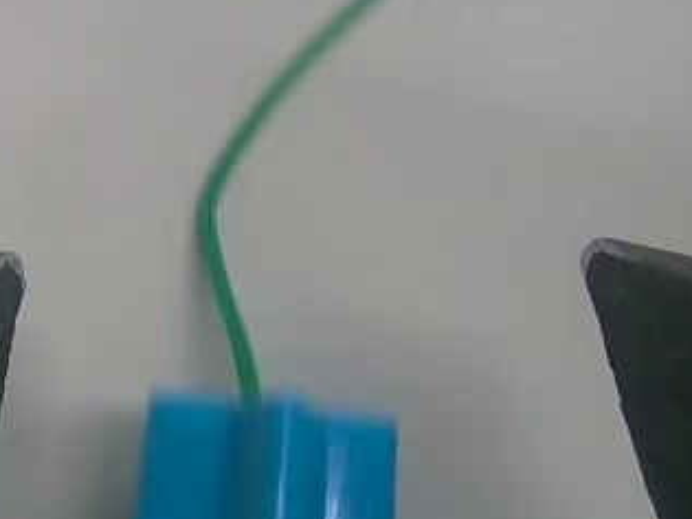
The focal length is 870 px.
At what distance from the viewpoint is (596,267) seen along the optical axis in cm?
10.4

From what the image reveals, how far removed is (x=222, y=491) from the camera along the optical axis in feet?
0.327

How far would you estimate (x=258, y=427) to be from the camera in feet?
0.329

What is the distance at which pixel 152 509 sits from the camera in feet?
0.329

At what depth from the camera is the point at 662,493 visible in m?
0.091

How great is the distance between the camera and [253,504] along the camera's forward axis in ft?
0.316

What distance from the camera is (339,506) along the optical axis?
101mm
